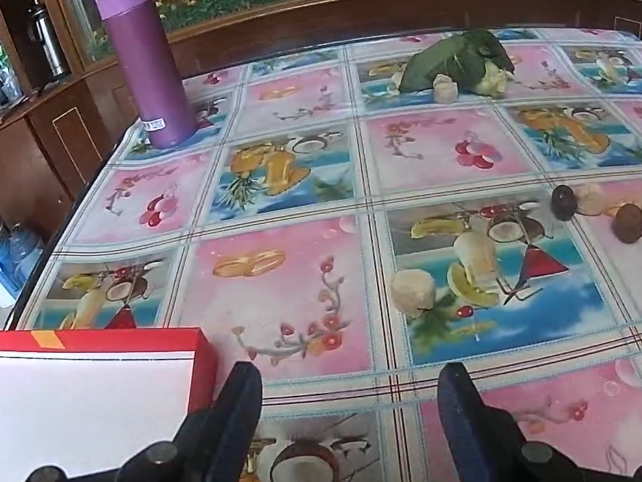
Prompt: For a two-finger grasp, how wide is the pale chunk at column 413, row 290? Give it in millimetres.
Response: 27

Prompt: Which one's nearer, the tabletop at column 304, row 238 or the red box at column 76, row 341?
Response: red box

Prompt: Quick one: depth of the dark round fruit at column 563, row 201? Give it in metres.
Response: 0.264

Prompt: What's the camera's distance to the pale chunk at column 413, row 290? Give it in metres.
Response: 0.233

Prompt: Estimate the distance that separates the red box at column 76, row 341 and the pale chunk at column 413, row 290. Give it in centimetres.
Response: 21.3

